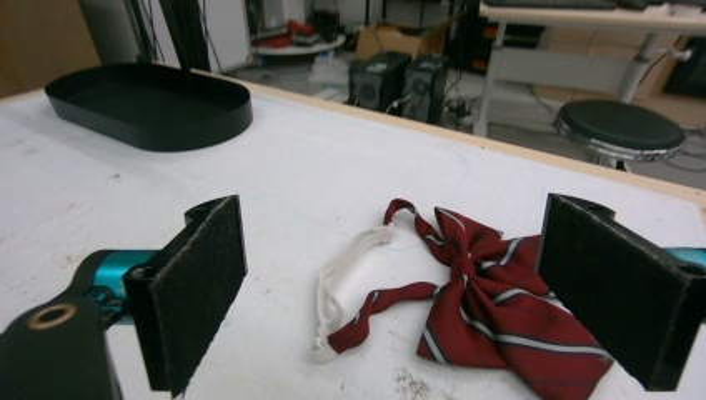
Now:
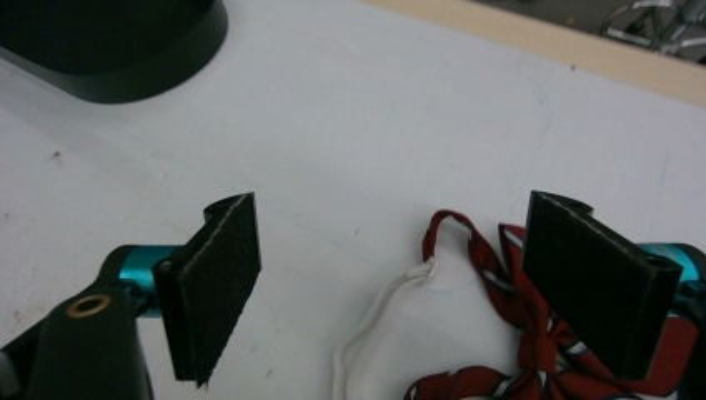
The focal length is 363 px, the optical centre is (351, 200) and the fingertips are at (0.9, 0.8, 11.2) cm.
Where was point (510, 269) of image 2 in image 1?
[442, 230]
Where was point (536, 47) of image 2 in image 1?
[459, 138]
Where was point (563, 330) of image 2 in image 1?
[479, 256]
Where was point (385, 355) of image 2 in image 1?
[356, 281]
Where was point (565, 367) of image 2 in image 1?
[480, 275]
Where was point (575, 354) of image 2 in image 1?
[486, 268]
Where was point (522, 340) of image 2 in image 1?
[451, 265]
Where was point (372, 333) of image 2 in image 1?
[345, 267]
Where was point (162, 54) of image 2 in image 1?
[209, 121]
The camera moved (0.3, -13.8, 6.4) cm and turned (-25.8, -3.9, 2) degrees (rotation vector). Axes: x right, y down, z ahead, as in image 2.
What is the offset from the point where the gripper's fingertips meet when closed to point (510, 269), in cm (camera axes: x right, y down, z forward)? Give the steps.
In image 1: (442, 230)
Lens distortion: small
Corrected for the turn = (442, 230) rotated by (25.8, 3.9, -2) degrees = (475, 55)
Parallax in y = 55 − 269 = -214 px
Pixels from centre = 55 − 200 = -145 px
Depth = (focal length × move down − pixels from centre × move ahead) ÷ parallax = (363 × (-13.8) − (-145) × 6.4) ÷ (-214) = (-5009.4 − (-928)) ÷ (-214) = -4081.4 ÷ (-214) = 19.1 cm
Right of the camera = (x − centre x) × depth ÷ focal length = (510 − 351) × 19.1 ÷ 363 = 8.4 cm
Down from the camera = (y − centre y) × depth ÷ focal length = (269 − 200) × 19.1 ÷ 363 = 3.6 cm
Offset = (right, down, depth) − fingertips = (8.4, 3.6, 19.1) − (0.9, 0.8, 11.2) = (7.5, 2.8, 7.9) cm
If I closed now, would that point be between the fingertips? no
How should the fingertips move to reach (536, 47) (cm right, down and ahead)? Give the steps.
In image 1: (459, 138)
Lens distortion: small
Corrected for the turn = (459, 138) rotated by (25.8, 3.9, -2) degrees = (508, -69)
Parallax in y = -69 − 47 = -116 px
Pixels from centre = -69 − 200 = -269 px
Depth = (focal length × move down − pixels from centre × move ahead) ÷ parallax = (363 × (-13.8) − (-269) × 6.4) ÷ (-116) = (-5009.4 − (-1721.6)) ÷ (-116) = -3287.8 ÷ (-116) = 28.3 cm
Right of the camera ≈ 14.5 cm
Down from the camera ≈ -12.1 cm
Offset = (right, down, depth) − fingertips = (14.5, -12.1, 28.3) − (0.9, 0.8, 11.2) = (13.6, -12.9, 17.1) cm
If I closed now, would that point be between the fingertips? no
